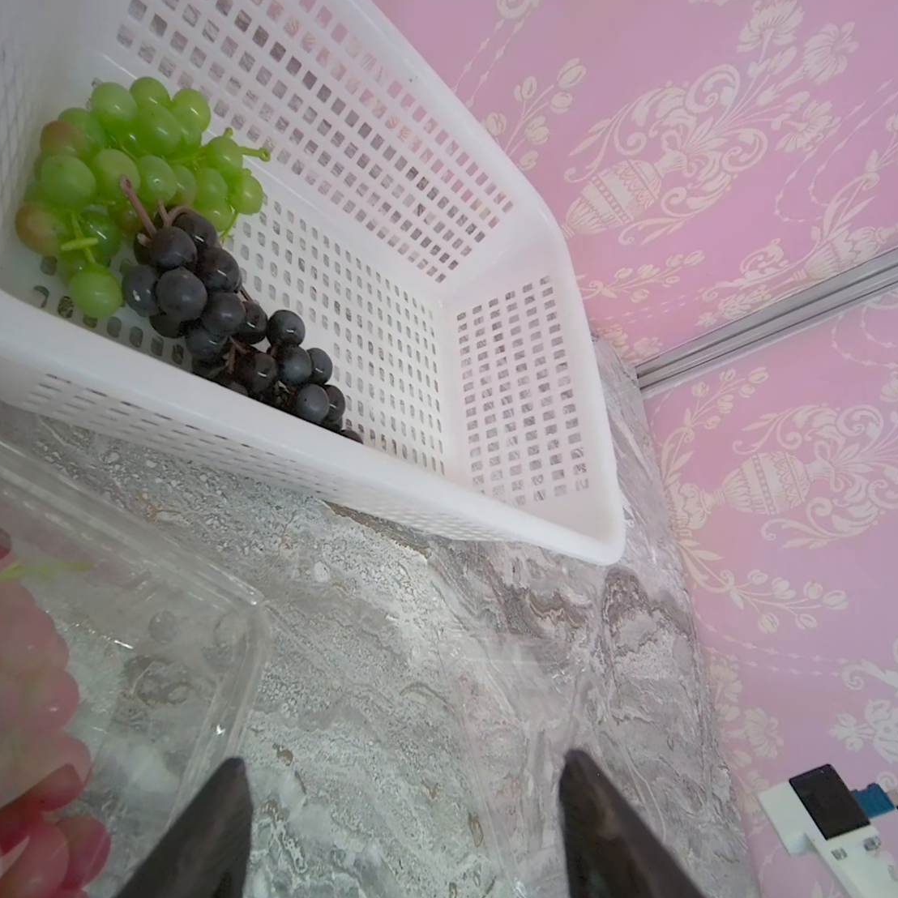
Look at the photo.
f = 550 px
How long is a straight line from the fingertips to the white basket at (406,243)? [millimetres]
~371 mm.
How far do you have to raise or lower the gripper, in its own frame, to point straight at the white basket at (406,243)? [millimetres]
46 mm up.
